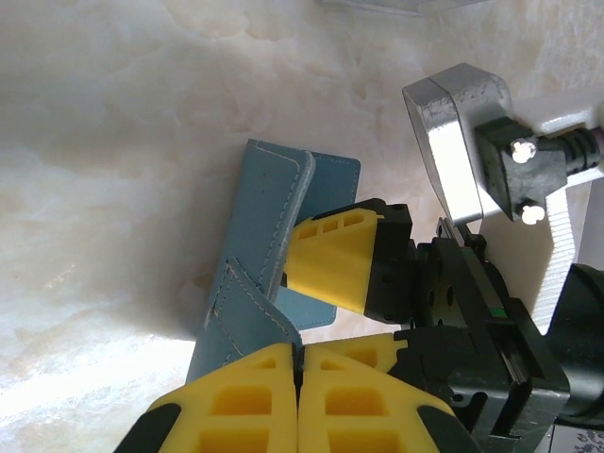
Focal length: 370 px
(1) How far does the camera sit from the spot at pixel (145, 216)?
[A] 0.158 m [B] 0.228 m [C] 0.109 m
Solution: A
(2) Is the gap between the camera and the spot at pixel (161, 206) smaller than 0.28 m?
[A] Yes [B] No
Solution: A
(3) Of the spot at pixel (92, 417) and the card holder at (274, 190), which one is farther from the camera?
[A] the card holder at (274, 190) [B] the spot at pixel (92, 417)
Solution: B
